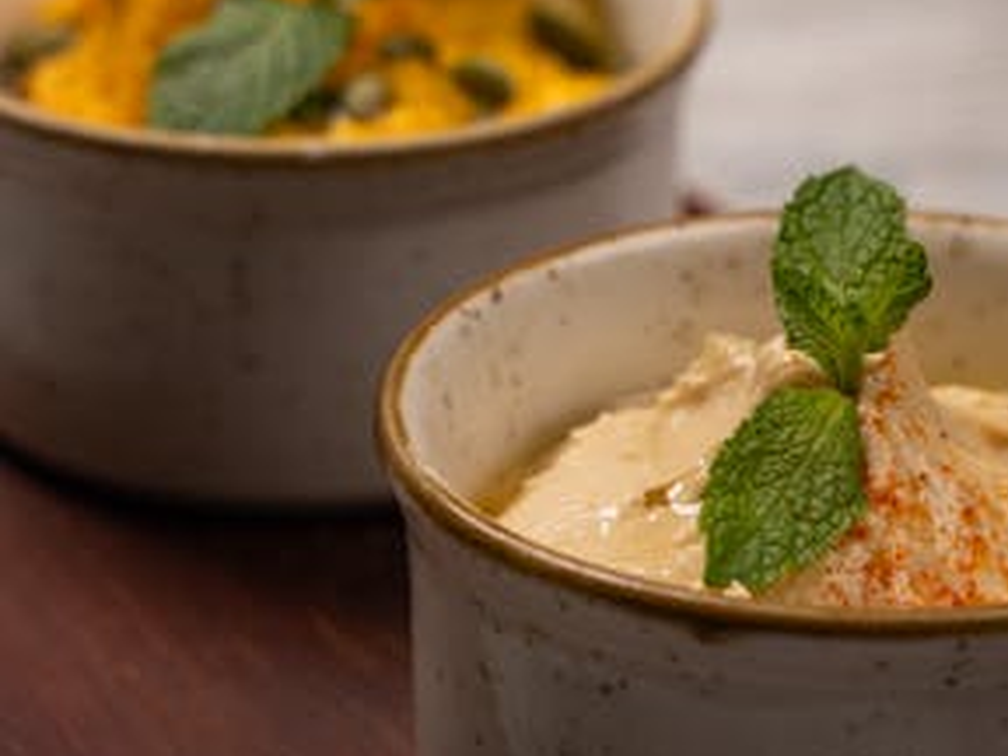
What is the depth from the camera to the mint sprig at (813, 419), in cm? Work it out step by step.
Edge pixels: (871, 175), (753, 594)
Real size across the view ≈ 4.9 cm
Size in the image = √((871 - 753)² + (594 - 175)²) = 435 px
Focal length ≈ 7310 px
Depth = focal length · real size / size in the image = 7310 · 4.9 / 435 = 82.3 cm
